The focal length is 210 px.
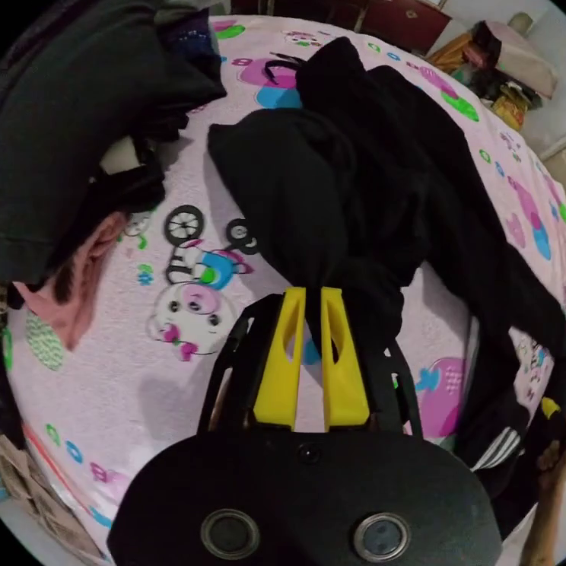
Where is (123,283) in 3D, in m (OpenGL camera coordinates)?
(-0.172, 0.001, -0.196)

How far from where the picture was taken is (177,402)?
0.597 ft

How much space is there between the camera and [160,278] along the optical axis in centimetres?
19.9

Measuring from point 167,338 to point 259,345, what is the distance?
0.151 meters

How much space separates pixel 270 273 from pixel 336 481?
0.586 ft

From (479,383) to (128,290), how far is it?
1.445 ft

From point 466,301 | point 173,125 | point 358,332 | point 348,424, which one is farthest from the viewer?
point 466,301

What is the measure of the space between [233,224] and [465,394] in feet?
1.149

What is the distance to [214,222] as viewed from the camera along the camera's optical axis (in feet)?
0.685

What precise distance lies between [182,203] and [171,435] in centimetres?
24.8

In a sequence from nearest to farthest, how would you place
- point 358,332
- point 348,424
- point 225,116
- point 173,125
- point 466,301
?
point 348,424
point 358,332
point 173,125
point 466,301
point 225,116

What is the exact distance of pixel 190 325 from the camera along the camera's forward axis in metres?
0.194

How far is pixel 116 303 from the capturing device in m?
0.193

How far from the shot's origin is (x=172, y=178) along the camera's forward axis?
216 mm

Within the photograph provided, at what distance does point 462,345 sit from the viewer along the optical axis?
0.199 metres

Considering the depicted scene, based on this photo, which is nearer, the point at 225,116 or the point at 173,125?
the point at 173,125

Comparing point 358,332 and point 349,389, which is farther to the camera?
point 358,332

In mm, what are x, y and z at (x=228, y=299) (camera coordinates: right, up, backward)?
(-51, -15, -199)

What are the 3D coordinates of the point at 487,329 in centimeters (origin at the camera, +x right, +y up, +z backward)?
(25.6, -5.7, -18.7)

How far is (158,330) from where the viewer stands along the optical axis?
0.191 meters

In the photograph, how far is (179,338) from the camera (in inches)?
7.53

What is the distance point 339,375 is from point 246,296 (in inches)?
5.57

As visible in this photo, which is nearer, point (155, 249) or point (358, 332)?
point (358, 332)
